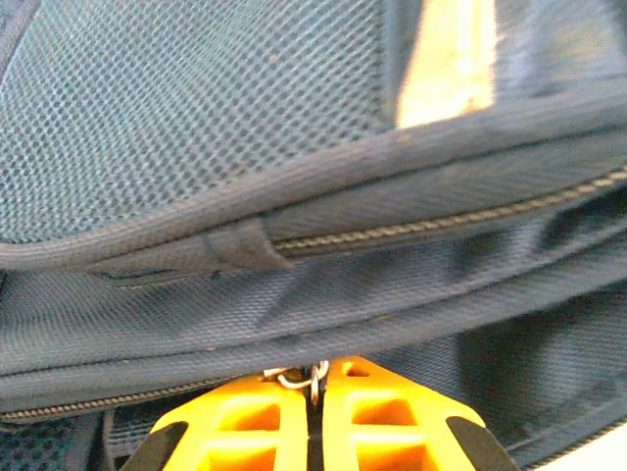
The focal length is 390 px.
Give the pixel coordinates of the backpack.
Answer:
[196, 118]

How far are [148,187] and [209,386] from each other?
4.2 centimetres

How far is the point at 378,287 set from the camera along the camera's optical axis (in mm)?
71

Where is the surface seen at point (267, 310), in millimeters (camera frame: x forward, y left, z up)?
(73, 8, -14)

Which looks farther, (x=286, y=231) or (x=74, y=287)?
(x=74, y=287)

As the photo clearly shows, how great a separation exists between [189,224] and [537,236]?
0.196 ft

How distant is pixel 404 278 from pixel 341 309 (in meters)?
0.013

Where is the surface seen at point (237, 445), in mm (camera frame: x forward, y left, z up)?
(58, 11, -32)

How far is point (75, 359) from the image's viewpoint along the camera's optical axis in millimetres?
78

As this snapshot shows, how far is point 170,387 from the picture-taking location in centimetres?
7.7

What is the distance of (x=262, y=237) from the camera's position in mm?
61

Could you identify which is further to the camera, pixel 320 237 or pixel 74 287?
pixel 74 287

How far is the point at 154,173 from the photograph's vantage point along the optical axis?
6.7cm

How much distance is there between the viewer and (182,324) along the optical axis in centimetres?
7.6

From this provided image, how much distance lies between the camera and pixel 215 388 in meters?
0.078

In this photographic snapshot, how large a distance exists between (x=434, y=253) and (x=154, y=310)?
0.058 m

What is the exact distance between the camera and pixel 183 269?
69 mm
